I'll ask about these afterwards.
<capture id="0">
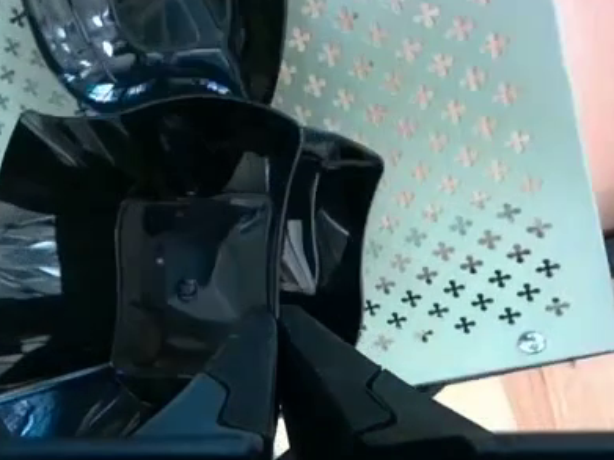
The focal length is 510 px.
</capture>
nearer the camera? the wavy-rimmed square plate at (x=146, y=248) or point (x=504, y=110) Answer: The wavy-rimmed square plate at (x=146, y=248)
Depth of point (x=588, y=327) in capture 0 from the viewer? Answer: Roughly 0.199 m
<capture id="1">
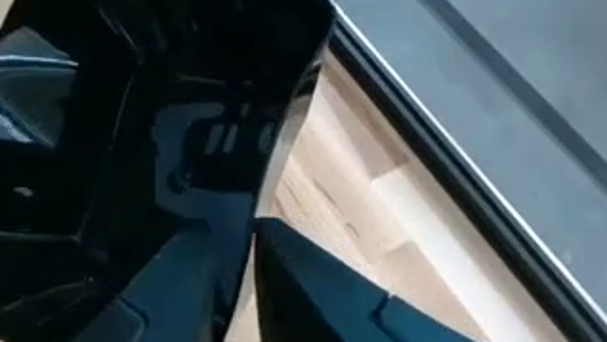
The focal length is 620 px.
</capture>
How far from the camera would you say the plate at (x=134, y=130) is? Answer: Roughly 0.148 m
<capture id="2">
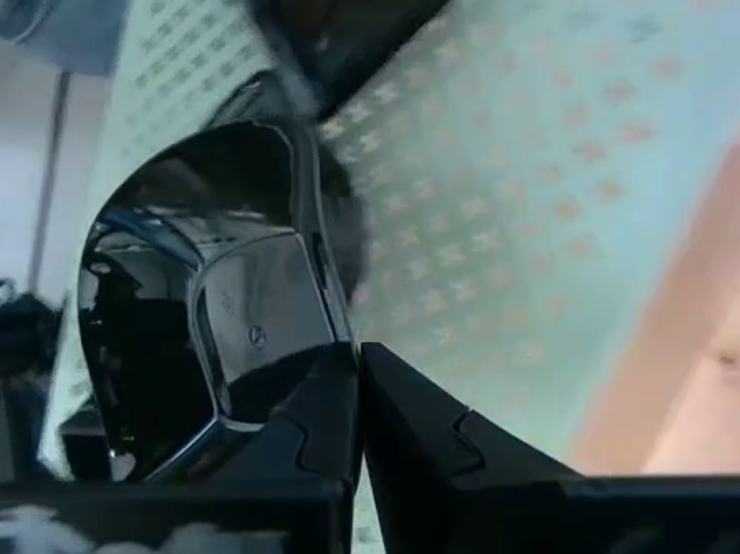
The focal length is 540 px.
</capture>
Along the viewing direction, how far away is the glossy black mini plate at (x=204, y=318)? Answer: Roughly 0.126 m
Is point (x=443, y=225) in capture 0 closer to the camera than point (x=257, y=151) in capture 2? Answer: No
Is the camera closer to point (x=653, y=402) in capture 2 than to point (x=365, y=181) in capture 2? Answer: No
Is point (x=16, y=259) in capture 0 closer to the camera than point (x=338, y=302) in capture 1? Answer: No
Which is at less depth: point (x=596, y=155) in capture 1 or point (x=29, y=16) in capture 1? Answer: Point (x=29, y=16) in capture 1
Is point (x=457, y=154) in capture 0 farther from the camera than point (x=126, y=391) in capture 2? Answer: Yes
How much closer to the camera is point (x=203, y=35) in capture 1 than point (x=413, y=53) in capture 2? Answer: 0.039 m
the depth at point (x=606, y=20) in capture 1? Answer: Roughly 2.154 m
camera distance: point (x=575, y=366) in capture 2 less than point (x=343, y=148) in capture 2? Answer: Yes
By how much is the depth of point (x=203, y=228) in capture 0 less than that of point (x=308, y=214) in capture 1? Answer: 0.337 m
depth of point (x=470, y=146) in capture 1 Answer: Roughly 1.724 m
